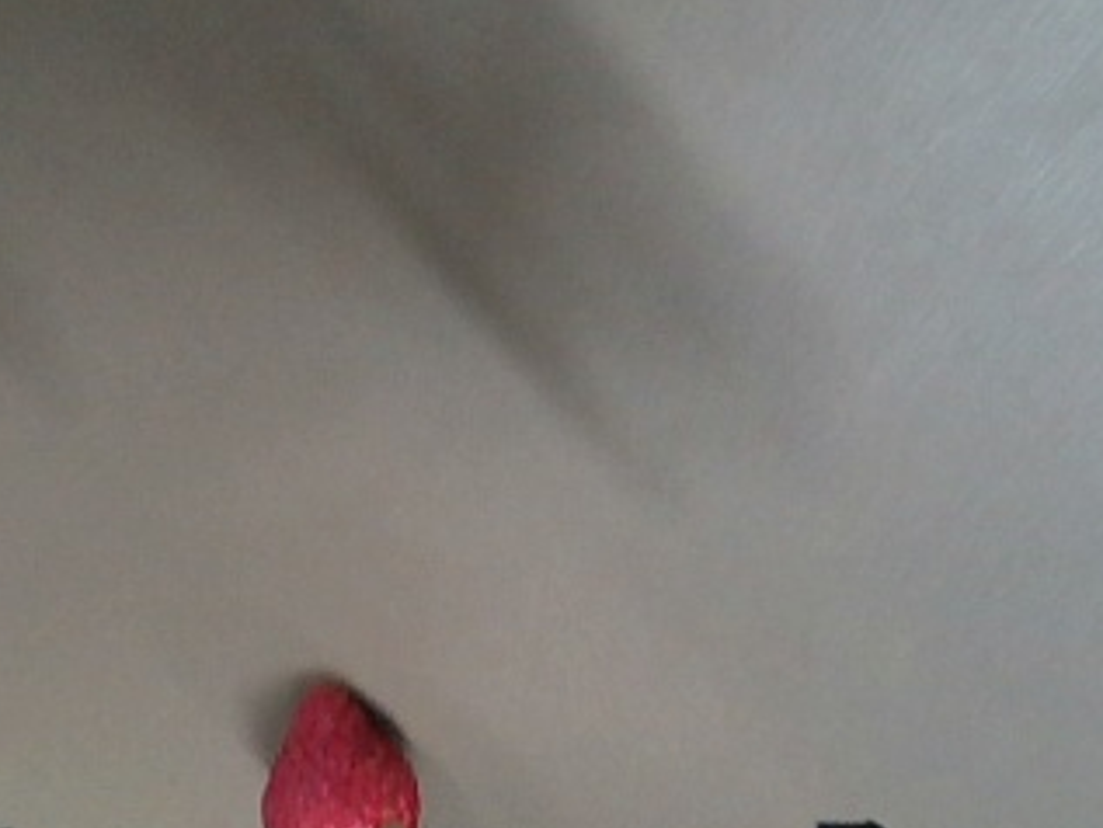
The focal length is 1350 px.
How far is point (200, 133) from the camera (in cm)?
22.4
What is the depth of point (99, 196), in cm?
23.1
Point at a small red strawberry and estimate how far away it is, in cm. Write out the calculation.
Position in the image: (342, 805)
Opposite edges: (262, 803), (409, 761)
Span in pixels = sqrt((409 - 262)^2 + (803 - 761)^2) = 153 px
True span: about 2.9 cm
Distance = focal length * true span / span in pixels = 1350 * 2.9 / 153 = 25.6 cm
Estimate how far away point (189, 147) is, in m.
0.226
